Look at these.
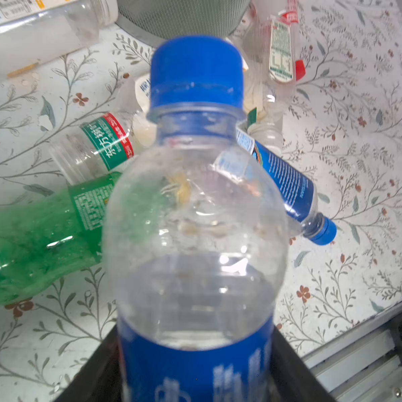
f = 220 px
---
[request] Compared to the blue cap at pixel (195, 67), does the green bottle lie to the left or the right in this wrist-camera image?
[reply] left
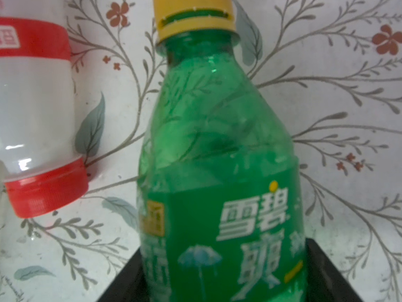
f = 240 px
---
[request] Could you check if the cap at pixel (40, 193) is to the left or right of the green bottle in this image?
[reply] left
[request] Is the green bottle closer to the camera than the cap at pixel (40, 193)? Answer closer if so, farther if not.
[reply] closer
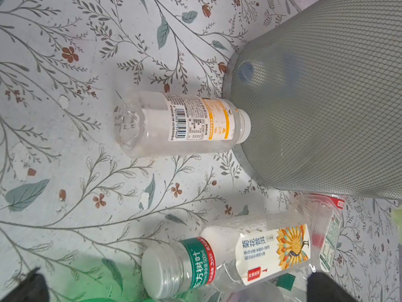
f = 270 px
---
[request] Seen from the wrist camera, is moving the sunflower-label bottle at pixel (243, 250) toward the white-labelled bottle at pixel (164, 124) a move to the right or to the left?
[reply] left
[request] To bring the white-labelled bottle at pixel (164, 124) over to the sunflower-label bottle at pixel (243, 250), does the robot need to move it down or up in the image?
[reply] down
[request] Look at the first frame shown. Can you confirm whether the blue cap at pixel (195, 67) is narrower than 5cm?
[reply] yes
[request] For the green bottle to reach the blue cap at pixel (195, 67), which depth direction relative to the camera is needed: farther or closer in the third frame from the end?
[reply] closer
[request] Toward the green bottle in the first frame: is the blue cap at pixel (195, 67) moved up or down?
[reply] down
